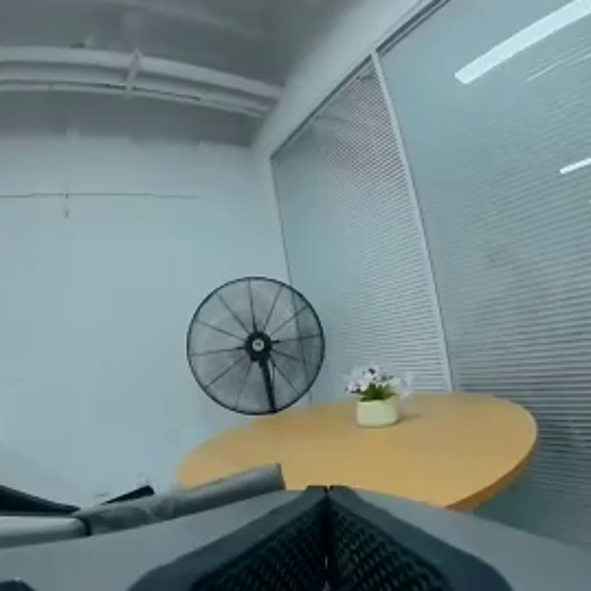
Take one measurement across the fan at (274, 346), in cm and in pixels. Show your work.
True size ~ 79.2 cm
Edge pixels: (187, 346), (324, 346)
Size in pixels = 324 - 187 = 137 px
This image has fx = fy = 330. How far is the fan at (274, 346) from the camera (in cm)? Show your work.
Distance from the camera = focal length * true size / size in pixels = 330 * 79.2 / 137 = 190.8 cm
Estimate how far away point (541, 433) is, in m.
1.032
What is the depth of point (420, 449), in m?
0.718
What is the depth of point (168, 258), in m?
2.022
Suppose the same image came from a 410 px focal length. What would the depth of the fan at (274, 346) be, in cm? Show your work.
Distance from the camera = focal length * true size / size in pixels = 410 * 79.2 / 137 = 237.0 cm
